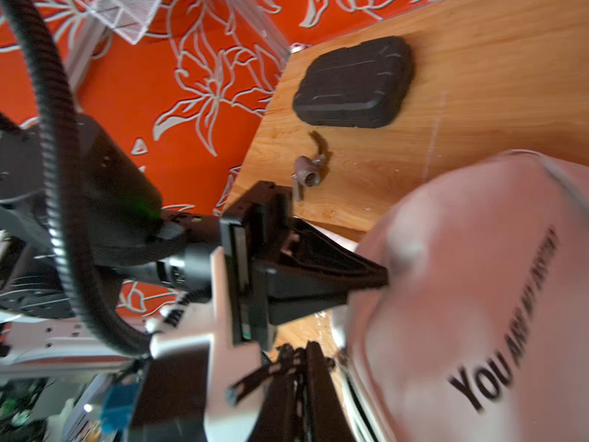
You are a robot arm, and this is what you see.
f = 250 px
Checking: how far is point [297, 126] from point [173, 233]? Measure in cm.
53.4
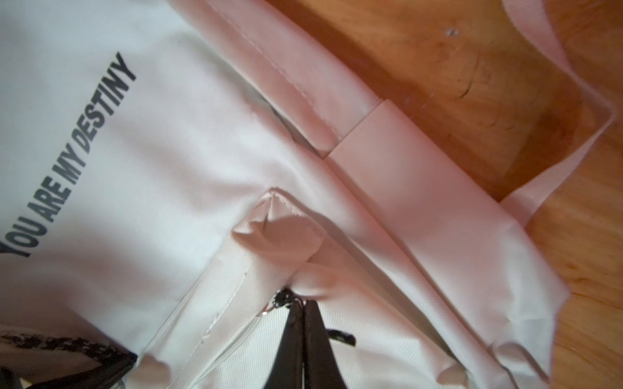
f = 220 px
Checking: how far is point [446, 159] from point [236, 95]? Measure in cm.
12.7
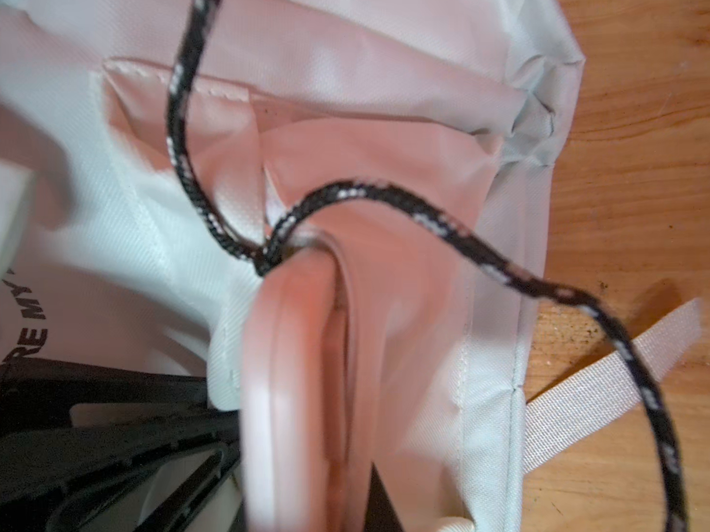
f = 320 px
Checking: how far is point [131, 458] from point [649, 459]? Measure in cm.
24.3
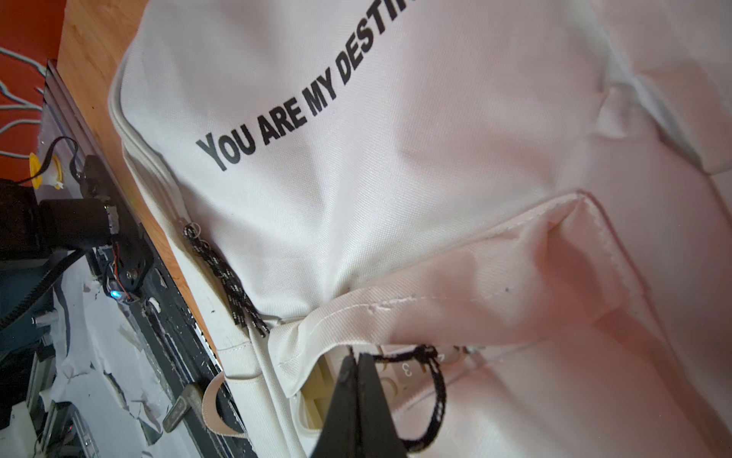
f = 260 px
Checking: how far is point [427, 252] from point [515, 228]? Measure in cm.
4.2
